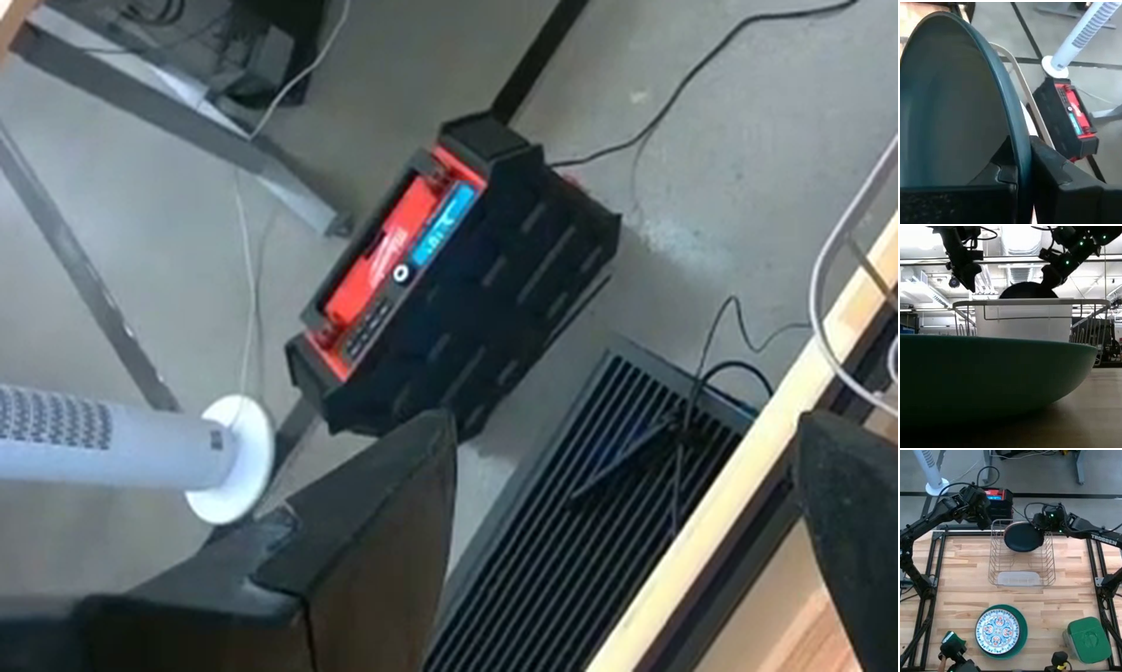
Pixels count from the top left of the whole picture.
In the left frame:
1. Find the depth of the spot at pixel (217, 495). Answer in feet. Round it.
6
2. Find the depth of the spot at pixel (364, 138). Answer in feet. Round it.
6
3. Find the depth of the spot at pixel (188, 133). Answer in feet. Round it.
6
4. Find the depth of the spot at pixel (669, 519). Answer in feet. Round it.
2
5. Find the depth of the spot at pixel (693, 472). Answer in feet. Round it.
2
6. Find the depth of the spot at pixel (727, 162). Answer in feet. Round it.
4
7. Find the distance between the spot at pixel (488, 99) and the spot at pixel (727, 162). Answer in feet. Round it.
2
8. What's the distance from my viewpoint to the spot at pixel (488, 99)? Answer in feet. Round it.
5
